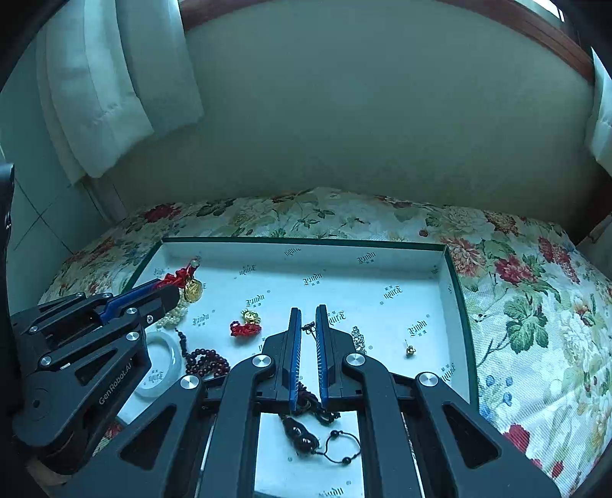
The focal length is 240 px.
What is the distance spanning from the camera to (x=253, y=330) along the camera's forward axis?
0.617ft

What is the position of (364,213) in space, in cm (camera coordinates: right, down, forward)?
(7.3, -5.5, 29.8)

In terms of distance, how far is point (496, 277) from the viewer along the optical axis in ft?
0.70

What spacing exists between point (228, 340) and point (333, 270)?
121 mm

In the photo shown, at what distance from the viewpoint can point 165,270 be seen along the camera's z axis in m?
0.27

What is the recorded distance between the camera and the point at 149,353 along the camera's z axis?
0.595 feet

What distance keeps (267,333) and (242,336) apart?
0.074 feet

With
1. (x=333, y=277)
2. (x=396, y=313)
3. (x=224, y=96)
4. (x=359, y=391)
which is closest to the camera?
(x=359, y=391)

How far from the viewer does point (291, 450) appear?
0.12m

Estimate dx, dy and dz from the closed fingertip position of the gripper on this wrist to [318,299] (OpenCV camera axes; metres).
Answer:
(0.007, 0.003, 0.082)

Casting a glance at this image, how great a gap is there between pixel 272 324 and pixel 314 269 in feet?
0.23

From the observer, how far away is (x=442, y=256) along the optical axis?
7.64 inches

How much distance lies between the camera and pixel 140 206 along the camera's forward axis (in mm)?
472

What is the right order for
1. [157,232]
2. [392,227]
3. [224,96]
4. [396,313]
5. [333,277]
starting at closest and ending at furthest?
1. [396,313]
2. [333,277]
3. [392,227]
4. [224,96]
5. [157,232]

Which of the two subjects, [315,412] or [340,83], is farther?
[340,83]

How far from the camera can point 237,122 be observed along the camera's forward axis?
1.143 feet

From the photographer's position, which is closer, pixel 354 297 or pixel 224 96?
pixel 354 297

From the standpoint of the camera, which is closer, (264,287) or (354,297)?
(354,297)

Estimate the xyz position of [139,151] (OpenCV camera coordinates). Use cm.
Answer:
(-39.9, -24.7, 40.2)

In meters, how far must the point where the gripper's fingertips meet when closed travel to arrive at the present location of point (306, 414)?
0.08

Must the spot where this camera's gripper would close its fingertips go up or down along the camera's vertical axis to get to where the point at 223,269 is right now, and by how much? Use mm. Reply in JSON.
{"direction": "up", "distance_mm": 21}

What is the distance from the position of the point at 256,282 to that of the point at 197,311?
0.228 feet

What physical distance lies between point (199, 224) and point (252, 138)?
6.94 inches

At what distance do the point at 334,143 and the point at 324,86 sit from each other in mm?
100

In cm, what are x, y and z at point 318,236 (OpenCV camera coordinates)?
(1.1, -2.3, 27.6)

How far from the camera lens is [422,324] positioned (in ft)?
0.58

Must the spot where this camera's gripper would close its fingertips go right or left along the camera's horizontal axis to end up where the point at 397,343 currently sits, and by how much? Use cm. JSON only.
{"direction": "right", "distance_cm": 7.0}
